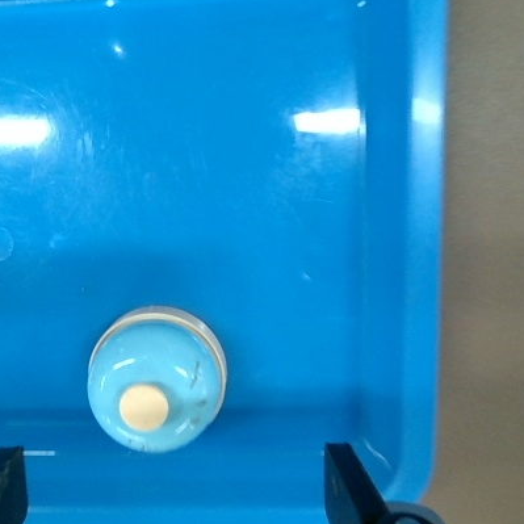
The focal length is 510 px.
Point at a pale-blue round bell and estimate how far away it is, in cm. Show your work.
Pixel: (156, 378)
Endpoints: (156, 306), (156, 453)
Size in pixels = 453 - 306 = 147 px
True size ≈ 6.5 cm
Distance = focal length × true size / size in pixels = 510 × 6.5 / 147 = 22.6 cm
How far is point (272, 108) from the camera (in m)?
0.226
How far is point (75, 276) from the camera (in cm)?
24.5
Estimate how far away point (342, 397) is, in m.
0.244
